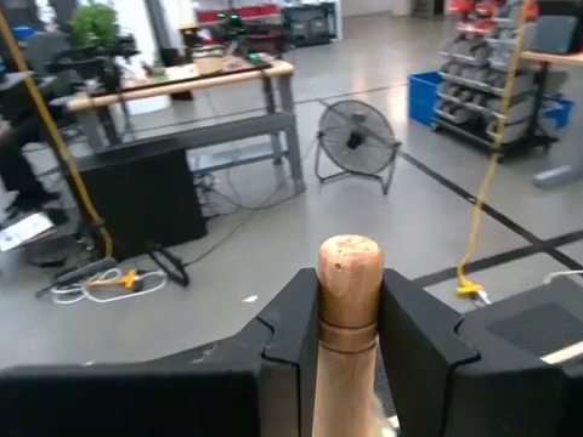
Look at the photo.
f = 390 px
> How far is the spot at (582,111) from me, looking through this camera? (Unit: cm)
326.2
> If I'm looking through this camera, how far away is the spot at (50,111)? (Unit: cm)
232.3
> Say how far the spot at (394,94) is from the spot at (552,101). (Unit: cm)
176.2
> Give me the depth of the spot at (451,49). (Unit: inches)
123.9
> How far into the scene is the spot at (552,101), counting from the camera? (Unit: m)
3.152
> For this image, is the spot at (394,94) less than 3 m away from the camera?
no
